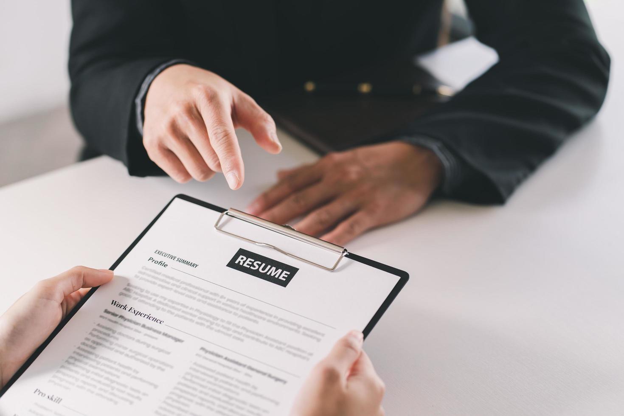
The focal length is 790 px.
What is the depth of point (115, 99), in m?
0.894
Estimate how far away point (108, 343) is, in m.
0.653
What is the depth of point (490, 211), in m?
0.899
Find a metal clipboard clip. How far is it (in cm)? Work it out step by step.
Location: (283, 231)
Edges: (220, 216), (343, 256)
Span in the image = sqrt((343 - 220)^2 + (256 - 216)^2) = 129 px
Physical span: about 11.5 cm
Distance from the camera = focal length * physical span / span in the image = 790 * 11.5 / 129 = 70.4 cm
